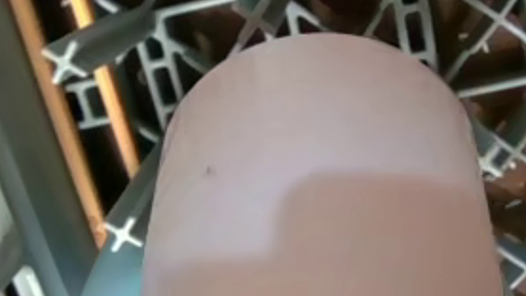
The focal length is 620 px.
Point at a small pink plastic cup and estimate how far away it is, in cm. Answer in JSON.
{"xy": [308, 211], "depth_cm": 8.4}
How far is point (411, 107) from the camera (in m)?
0.10
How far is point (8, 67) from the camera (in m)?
0.22
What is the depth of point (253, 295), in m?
0.08
